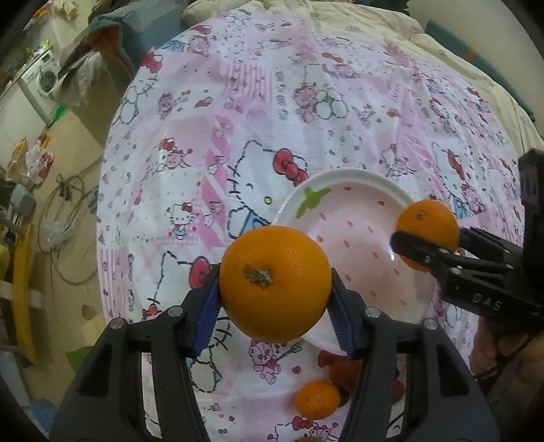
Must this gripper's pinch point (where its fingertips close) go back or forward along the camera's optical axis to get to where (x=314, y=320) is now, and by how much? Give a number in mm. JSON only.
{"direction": "back", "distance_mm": 41}

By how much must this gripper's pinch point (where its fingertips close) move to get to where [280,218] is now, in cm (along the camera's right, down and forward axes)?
(0.7, -3.5, 7.1)

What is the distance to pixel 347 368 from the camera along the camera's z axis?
14.9 centimetres

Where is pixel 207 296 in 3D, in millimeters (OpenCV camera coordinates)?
(-29, 35, 86)

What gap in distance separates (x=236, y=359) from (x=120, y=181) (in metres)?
0.263

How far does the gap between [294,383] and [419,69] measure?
0.643 metres

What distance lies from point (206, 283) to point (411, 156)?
0.327 m

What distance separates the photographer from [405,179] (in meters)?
0.252

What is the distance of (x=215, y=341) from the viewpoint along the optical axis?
6.33 inches

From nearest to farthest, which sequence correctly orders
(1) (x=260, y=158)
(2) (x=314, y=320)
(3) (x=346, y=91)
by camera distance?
1. (2) (x=314, y=320)
2. (1) (x=260, y=158)
3. (3) (x=346, y=91)

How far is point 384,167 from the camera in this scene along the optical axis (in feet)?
0.836

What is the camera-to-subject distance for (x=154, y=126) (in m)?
0.246

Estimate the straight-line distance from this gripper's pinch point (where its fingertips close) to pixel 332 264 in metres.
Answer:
0.103

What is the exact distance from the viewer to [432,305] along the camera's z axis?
0.603 feet

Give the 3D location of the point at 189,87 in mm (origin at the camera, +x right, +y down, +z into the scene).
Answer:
(-133, -209, 268)

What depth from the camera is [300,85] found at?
295 mm

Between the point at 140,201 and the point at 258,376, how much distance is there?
227 mm

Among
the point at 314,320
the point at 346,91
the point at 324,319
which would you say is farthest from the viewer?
the point at 346,91

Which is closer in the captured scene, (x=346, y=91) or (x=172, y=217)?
(x=172, y=217)

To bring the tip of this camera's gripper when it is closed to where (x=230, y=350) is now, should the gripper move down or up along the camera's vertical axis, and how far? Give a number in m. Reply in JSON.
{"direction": "down", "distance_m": 0.085}

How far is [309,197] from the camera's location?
0.218 metres

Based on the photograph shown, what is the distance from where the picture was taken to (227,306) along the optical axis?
93mm

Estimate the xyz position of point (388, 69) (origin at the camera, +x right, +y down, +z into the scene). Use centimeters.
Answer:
(26.6, -34.3, 33.9)

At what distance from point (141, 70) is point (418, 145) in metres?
0.458

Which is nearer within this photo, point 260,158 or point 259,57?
point 260,158

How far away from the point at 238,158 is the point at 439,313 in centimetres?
31.3

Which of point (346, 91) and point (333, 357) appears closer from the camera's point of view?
point (333, 357)
